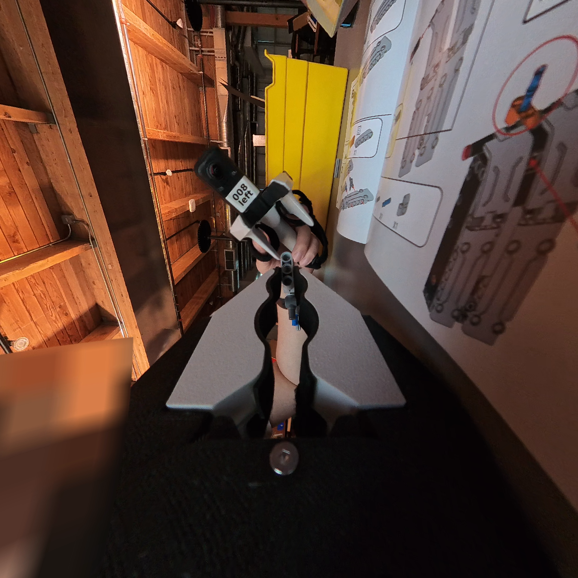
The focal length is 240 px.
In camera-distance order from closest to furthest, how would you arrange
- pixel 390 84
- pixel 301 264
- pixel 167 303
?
pixel 390 84 < pixel 301 264 < pixel 167 303

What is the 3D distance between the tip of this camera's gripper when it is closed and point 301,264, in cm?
16.0

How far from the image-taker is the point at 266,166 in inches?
13.96

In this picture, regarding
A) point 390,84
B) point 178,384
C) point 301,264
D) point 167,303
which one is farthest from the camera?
point 167,303

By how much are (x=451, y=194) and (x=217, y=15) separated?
7.612 m

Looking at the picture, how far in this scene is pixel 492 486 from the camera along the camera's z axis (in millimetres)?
49

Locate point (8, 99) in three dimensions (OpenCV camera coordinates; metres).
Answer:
(-2.552, -1.724, 2.209)

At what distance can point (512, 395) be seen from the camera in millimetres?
48

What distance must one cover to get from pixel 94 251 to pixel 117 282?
1.535ft

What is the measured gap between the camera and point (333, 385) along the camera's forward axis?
0.068 metres

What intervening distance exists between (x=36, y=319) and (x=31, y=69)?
7.790 feet

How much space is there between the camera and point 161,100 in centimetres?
452.4

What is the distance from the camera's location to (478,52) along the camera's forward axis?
2.38 inches

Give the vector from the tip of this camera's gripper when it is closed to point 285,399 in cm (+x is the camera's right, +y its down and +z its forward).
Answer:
(-0.5, 22.3, 30.6)

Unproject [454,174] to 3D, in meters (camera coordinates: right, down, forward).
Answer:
(0.045, -0.032, 0.067)

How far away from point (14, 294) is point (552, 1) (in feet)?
11.790

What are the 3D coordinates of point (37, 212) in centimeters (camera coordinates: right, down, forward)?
(-263.4, -80.1, 253.6)

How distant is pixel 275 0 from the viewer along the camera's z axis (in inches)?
85.35

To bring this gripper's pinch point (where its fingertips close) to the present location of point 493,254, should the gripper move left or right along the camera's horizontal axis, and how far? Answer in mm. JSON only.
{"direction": "right", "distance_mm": 47}

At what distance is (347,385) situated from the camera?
69 millimetres

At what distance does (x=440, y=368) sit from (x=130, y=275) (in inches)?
149.83

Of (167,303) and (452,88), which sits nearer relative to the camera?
(452,88)

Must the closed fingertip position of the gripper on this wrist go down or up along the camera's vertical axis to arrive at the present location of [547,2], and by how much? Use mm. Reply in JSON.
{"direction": "up", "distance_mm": 40}

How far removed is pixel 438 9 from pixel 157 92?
19.799 feet

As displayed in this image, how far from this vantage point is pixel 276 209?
287mm

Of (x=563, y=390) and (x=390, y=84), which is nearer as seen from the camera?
(x=563, y=390)
